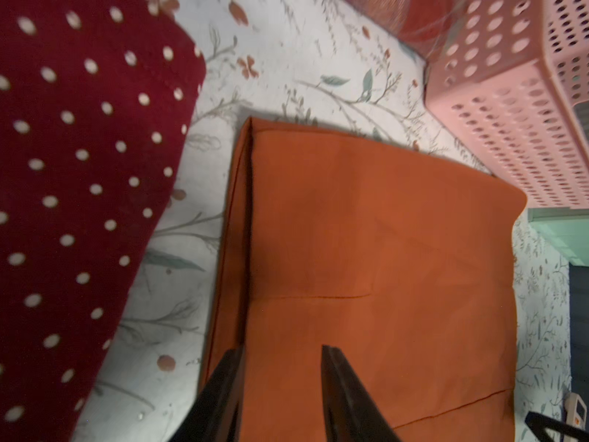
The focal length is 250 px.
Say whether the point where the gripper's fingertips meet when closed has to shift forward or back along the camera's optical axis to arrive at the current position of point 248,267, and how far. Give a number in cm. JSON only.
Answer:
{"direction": "forward", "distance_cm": 3.1}

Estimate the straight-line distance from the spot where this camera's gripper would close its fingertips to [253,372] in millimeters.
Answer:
39

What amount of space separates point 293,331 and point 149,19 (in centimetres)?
14.3

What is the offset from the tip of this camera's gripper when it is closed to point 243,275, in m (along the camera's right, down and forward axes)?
(-0.020, -0.025, 0.029)

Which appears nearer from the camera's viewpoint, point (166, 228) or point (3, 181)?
point (3, 181)

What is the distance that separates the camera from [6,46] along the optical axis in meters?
0.07

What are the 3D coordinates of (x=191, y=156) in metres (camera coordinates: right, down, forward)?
(-0.048, -0.028, 0.112)

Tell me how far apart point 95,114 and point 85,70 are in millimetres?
13

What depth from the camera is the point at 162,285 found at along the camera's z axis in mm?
103

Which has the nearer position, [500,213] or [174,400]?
[174,400]

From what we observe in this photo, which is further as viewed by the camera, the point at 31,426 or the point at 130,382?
the point at 130,382

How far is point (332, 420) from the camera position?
0.272ft

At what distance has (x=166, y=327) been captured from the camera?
0.338 ft

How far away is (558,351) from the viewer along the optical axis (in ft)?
1.59

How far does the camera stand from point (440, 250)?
0.748ft

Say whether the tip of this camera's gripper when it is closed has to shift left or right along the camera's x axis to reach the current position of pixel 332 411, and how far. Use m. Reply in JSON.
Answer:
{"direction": "right", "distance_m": 0.018}

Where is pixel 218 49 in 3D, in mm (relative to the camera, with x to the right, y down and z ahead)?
(-39, -81, 122)

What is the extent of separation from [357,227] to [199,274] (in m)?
0.10

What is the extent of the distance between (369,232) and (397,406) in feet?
0.41

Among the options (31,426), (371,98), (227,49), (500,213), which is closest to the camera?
(31,426)

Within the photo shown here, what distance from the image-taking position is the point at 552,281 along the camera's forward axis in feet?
1.61

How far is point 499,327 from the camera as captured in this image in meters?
0.29

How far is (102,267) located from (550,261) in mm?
677

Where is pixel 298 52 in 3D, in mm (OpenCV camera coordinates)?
(2, -97, 153)

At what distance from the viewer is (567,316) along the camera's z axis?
541 millimetres

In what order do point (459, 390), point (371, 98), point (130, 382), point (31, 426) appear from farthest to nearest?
point (459, 390) → point (371, 98) → point (130, 382) → point (31, 426)
